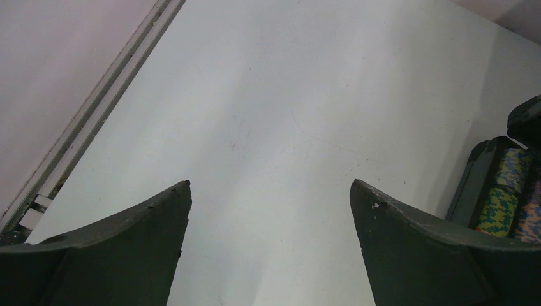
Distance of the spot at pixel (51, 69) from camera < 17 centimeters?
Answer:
No
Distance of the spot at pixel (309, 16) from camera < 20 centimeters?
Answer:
No
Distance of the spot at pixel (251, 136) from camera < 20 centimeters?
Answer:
No
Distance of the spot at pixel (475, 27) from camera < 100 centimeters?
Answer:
Yes
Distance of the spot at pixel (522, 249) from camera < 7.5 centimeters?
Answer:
Yes
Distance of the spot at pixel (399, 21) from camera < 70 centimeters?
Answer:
Yes
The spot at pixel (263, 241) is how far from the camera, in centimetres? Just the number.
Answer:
36.8
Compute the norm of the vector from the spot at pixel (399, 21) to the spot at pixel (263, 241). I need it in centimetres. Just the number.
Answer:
46.5
